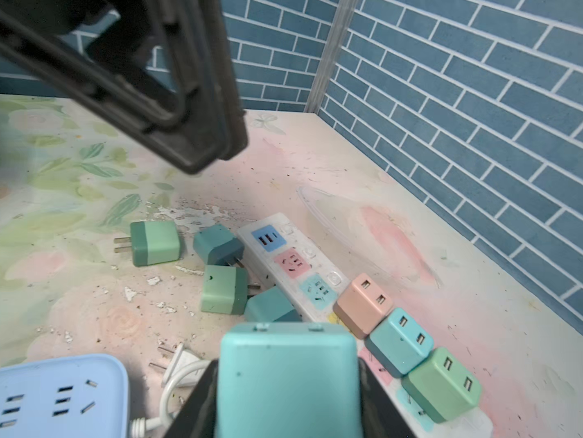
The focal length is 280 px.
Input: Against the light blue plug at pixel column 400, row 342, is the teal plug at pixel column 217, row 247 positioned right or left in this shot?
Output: left
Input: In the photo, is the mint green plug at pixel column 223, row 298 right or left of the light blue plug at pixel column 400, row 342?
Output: left
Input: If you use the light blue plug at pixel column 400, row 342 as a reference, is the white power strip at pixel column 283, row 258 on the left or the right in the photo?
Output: left
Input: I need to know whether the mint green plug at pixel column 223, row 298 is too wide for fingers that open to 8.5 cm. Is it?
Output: no
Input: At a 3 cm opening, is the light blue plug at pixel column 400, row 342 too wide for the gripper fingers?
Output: yes
